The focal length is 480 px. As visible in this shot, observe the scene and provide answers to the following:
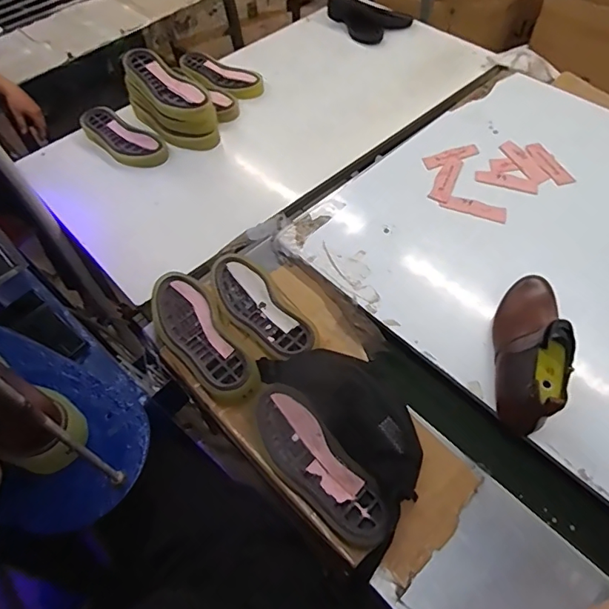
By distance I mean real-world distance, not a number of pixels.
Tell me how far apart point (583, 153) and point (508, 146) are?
0.490ft

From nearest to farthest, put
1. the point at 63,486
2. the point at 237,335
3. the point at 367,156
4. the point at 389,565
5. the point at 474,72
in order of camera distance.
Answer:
the point at 63,486, the point at 389,565, the point at 237,335, the point at 367,156, the point at 474,72

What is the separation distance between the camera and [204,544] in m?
0.641

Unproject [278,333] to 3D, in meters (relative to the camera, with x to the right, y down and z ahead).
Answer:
(-0.045, 0.049, 0.820)

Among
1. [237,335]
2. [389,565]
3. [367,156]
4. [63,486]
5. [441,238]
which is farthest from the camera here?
[367,156]

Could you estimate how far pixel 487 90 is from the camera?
3.862ft

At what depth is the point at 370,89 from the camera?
1.306 metres

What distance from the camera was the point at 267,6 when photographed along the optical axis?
67.87 inches

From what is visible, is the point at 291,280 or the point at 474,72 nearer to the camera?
the point at 291,280

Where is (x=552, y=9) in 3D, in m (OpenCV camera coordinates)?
(1.089, -1.298, 2.112)

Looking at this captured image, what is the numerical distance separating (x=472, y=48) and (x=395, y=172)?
621 millimetres

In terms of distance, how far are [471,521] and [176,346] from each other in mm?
539

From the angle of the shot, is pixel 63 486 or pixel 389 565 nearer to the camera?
pixel 63 486

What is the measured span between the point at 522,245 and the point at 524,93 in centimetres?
45.8

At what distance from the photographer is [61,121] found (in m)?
1.493

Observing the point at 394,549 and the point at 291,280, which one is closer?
the point at 394,549

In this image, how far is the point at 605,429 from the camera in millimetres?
702

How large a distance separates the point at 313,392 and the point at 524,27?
7.516ft

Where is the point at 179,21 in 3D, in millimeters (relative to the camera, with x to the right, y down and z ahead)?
(-403, -915, 1551)

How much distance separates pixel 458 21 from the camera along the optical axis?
2.269 meters

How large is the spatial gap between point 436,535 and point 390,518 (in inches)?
3.12

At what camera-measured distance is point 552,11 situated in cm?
211.4

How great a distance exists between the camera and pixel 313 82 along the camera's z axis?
1.330 metres
